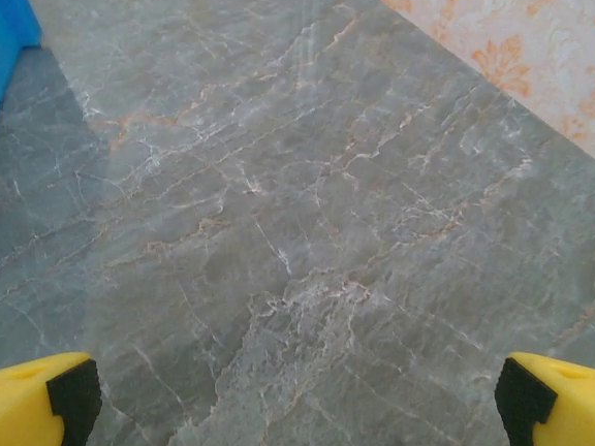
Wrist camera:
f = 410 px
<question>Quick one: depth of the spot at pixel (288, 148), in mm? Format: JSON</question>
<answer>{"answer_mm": 204}</answer>
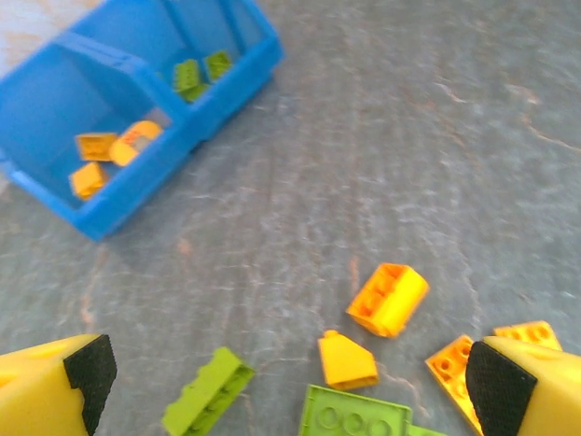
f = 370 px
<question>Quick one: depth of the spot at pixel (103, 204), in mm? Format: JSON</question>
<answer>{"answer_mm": 353}</answer>
